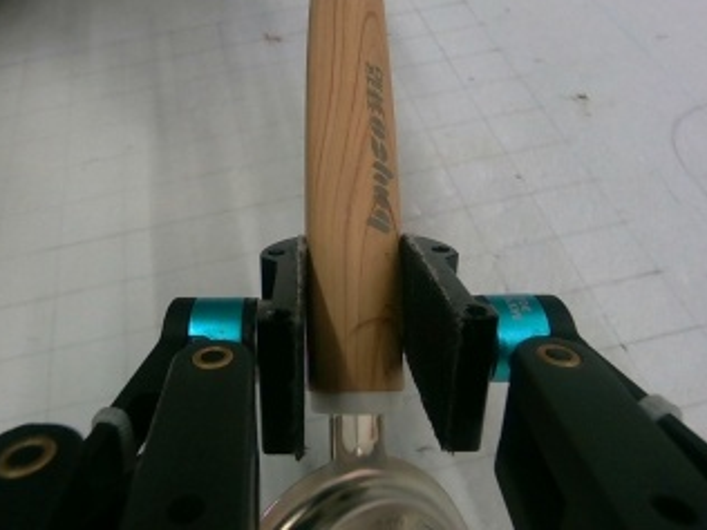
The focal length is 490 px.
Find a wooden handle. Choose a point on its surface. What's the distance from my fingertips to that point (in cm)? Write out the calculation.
Where the fingertips would meet: pixel (343, 289), depth ~ 11.2 cm
Wooden handle: pixel (352, 200), depth ~ 8.7 cm
Ahead = object depth - fingertip depth = 8.7 - 11.2 = -2.5 cm
Right of the fingertips ~ 0.0 cm
Down from the fingertips ~ -1.7 cm
Distance = sqrt(ahead**2 + right**2 + down**2) = sqrt((-2.5)**2 + 0.0**2 + (-1.7)**2) = 3.0 cm
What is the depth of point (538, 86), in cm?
20.1
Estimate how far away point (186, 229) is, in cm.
17.4
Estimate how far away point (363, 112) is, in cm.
9.3
